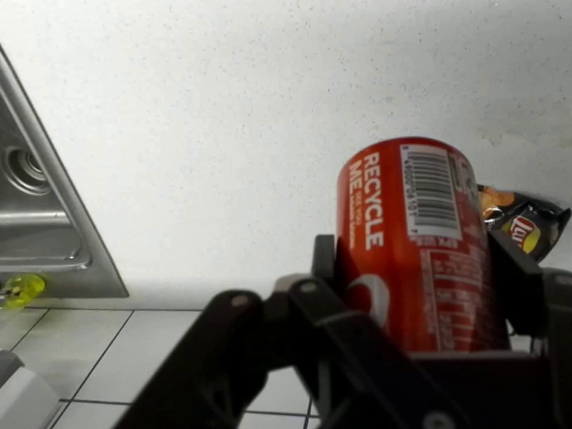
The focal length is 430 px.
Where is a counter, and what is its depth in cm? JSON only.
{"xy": [213, 149], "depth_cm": 65.4}
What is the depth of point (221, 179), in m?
0.683
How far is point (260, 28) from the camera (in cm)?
54.6
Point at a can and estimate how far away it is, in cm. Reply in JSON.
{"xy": [409, 238], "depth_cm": 14.0}
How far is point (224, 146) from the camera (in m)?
0.647
